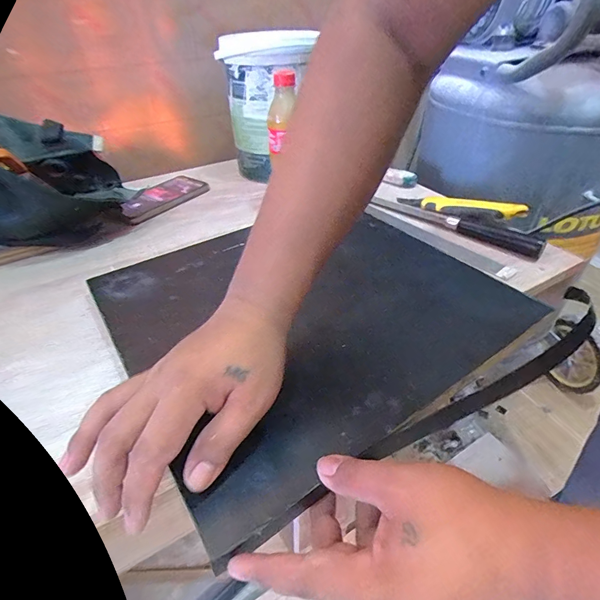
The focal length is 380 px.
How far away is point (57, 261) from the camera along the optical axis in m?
0.503

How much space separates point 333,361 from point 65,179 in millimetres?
479

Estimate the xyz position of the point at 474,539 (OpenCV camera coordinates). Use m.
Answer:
(0.085, 0.116, 0.184)

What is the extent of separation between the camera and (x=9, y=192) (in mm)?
448

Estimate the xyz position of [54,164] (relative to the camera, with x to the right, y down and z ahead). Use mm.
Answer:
(-344, -190, 529)

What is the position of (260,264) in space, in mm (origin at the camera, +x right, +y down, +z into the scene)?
(-29, -26, 277)

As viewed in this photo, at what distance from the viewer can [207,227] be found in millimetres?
571

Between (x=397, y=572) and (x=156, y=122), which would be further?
(x=156, y=122)

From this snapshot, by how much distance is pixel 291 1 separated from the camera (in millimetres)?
714

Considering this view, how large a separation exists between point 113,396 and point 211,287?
0.197 m

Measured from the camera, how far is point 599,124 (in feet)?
1.844

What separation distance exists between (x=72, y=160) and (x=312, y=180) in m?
0.434

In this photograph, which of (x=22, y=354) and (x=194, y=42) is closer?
(x=22, y=354)

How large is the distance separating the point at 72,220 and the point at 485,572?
560 millimetres

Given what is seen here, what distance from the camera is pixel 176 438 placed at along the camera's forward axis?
0.718ft

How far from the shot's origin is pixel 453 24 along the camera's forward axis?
250 millimetres

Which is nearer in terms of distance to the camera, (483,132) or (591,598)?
(591,598)

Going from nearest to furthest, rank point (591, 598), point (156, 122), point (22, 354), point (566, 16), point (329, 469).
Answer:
point (591, 598), point (329, 469), point (22, 354), point (566, 16), point (156, 122)

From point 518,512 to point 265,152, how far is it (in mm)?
619

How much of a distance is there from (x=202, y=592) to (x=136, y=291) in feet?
1.886

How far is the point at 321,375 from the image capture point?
320 millimetres

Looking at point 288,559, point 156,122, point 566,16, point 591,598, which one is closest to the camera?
point 591,598

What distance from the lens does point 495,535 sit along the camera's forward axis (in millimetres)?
182
